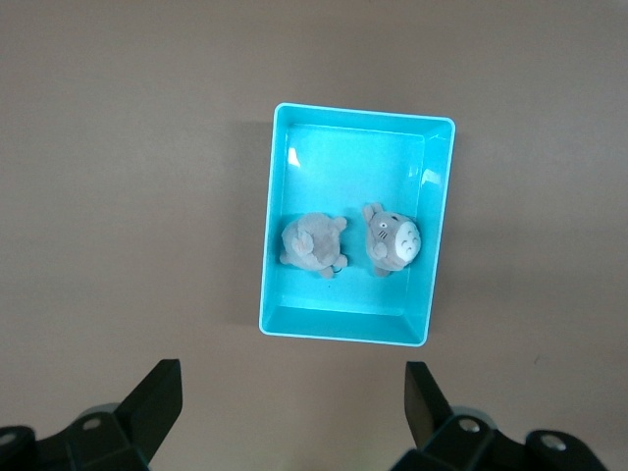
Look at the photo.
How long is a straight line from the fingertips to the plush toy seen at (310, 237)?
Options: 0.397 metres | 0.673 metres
0.397 metres
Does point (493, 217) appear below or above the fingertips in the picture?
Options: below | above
above
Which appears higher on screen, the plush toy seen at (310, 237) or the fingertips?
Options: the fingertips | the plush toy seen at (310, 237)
the plush toy seen at (310, 237)
